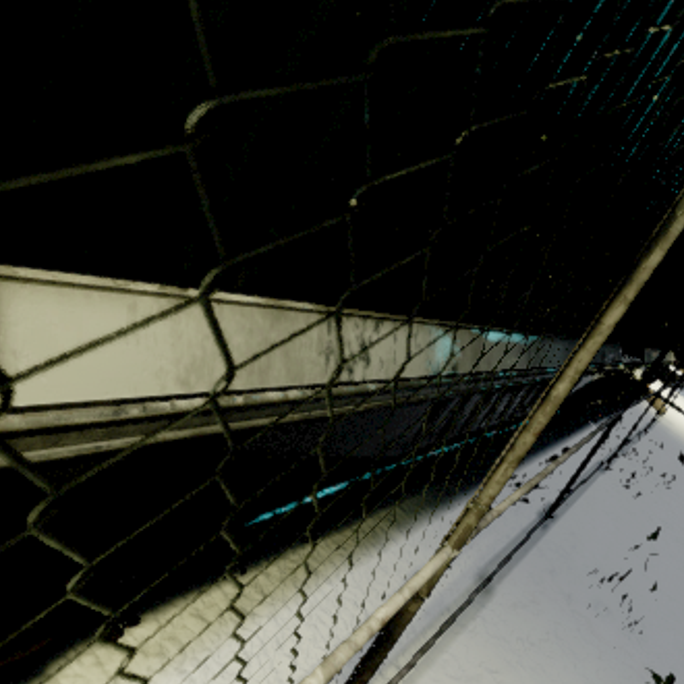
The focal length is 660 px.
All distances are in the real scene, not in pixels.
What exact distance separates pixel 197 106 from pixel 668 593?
8.20 m

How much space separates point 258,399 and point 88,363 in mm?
633

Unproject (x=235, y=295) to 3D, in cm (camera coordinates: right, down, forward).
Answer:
(-31, -14, 214)

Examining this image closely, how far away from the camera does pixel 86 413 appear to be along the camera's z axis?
168cm

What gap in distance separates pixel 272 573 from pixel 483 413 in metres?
2.31

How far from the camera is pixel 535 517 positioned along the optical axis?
675cm

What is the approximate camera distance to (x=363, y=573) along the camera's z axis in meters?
4.26

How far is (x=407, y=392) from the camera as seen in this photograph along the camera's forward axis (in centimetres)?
326

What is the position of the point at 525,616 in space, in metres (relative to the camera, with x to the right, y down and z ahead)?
(1.46, 2.16, 5.04)

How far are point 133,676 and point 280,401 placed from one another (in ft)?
5.61

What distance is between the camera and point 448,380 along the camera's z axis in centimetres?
362

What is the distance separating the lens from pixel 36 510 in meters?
0.36

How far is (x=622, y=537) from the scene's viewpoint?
308 inches

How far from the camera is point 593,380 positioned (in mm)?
9599

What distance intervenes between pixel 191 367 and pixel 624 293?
4.16ft

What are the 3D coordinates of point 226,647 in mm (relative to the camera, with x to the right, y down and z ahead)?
(-496, 1410, 3210)

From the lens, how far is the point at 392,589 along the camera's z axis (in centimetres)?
428
